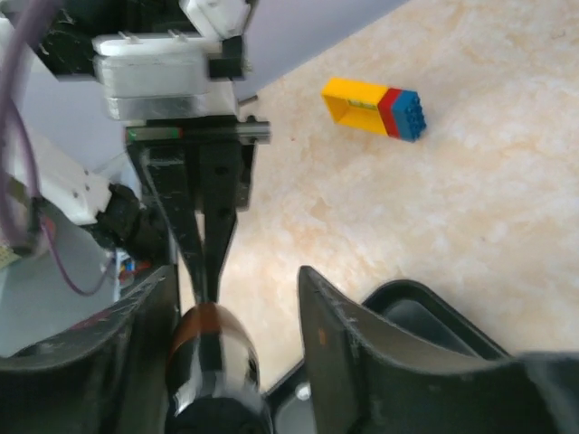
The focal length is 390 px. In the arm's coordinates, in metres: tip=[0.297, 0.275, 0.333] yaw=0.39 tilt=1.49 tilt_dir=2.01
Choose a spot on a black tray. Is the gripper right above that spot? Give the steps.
Black tray: at (403, 300)
Spot straight below the gripper: (391, 404)
Gap right in the picture ≈ 0.035 m
Gap up in the picture ≈ 0.103 m
Picture right, in the arm's axes = (cos(yaw), sin(yaw)) = (cos(0.39), sin(0.39)) = (0.925, 0.380)
Picture up, in the arm's axes = (-sin(yaw), cos(yaw)) = (-0.380, 0.925)
Move = gap right × picture right + gap up × picture up = 0.035 × (0.925, 0.380) + 0.103 × (-0.380, 0.925) = (-0.007, 0.109) m
Goal = tip + move = (0.297, 0.275) + (-0.007, 0.109) = (0.290, 0.384) m
Distance to move = √((-0.007)² + 0.109²) = 0.109 m
Lined up (within 0.02 m)? 0.109 ≥ 0.02, so no
